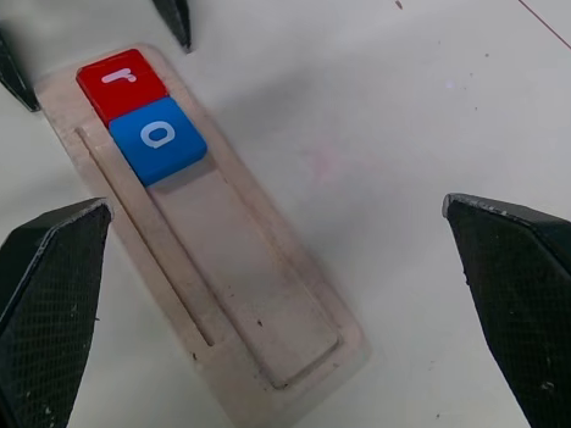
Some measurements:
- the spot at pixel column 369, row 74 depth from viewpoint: 10.8 inches
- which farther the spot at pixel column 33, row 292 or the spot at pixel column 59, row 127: the spot at pixel column 59, row 127
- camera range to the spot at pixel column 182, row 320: 7.4 inches
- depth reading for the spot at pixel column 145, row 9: 10.0 inches
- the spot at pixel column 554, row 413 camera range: 3.0 inches
